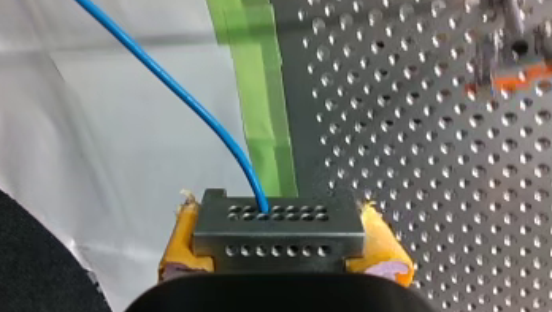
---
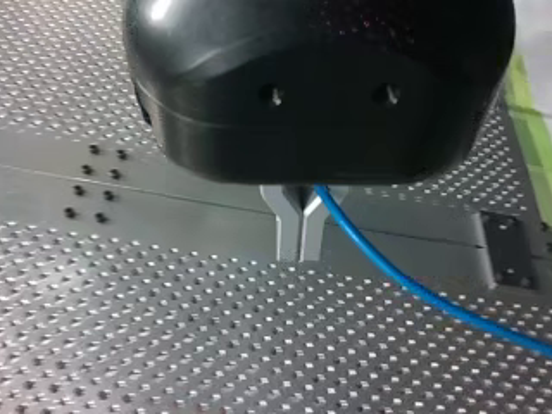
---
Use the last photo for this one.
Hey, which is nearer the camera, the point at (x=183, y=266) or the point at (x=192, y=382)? the point at (x=192, y=382)
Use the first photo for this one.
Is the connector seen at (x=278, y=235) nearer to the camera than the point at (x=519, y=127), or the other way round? the connector seen at (x=278, y=235)
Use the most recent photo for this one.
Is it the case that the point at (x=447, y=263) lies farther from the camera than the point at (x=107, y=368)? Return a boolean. true
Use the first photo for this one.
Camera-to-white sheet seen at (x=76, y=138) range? around 50.2 cm
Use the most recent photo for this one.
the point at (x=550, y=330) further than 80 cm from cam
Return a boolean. false
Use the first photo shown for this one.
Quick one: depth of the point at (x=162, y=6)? around 38.1 cm
